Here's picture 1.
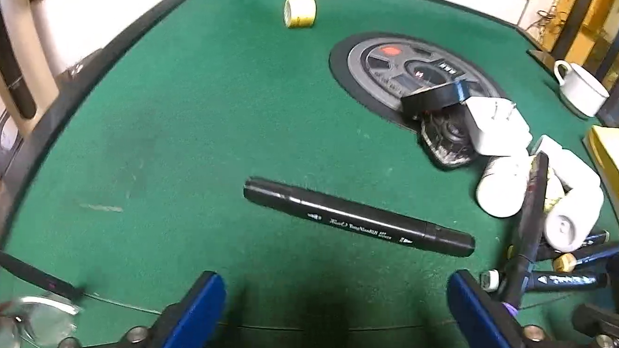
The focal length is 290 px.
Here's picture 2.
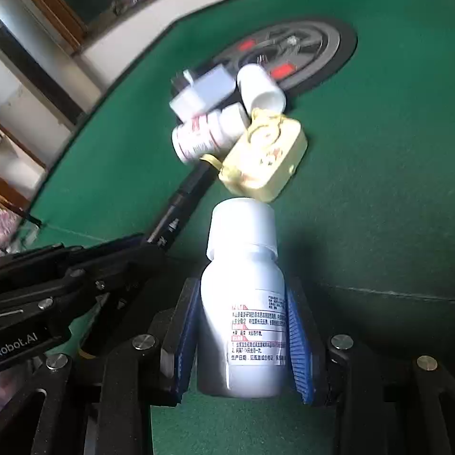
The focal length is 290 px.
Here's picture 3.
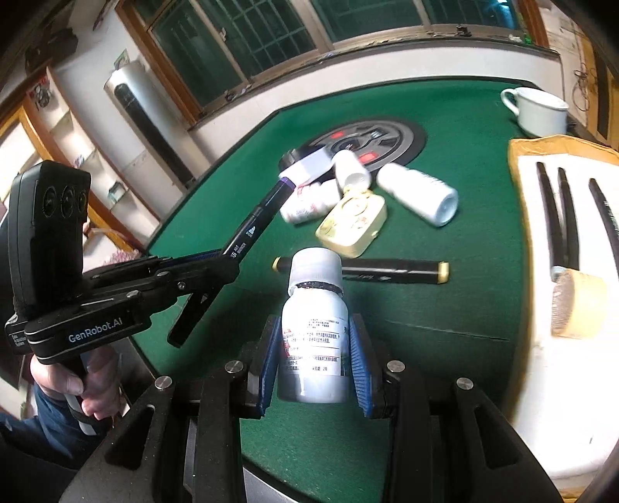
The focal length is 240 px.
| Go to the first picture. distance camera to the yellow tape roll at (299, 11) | 30.7 cm |
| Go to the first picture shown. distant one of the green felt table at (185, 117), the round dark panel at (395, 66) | the round dark panel |
